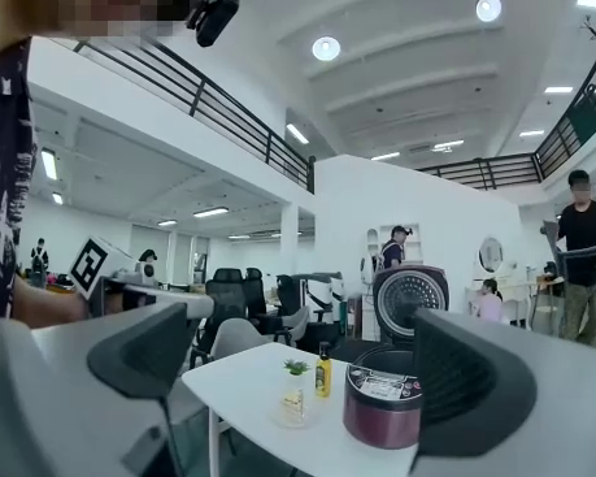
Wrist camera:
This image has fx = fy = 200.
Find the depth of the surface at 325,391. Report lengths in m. 0.624
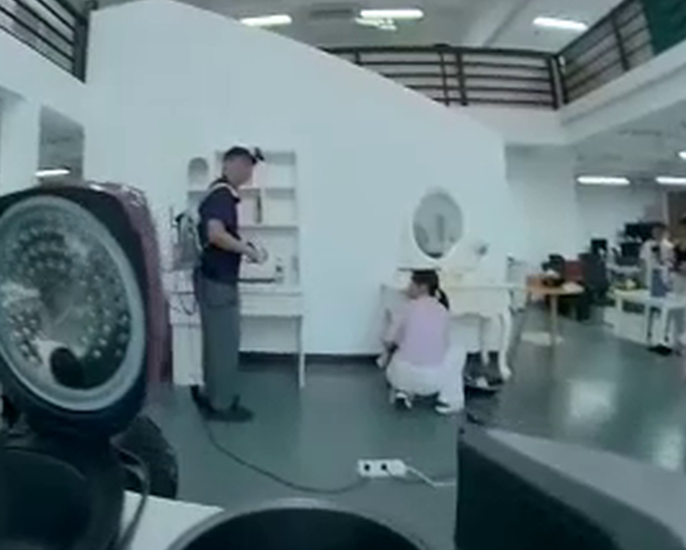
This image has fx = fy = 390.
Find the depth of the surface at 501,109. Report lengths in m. 5.011
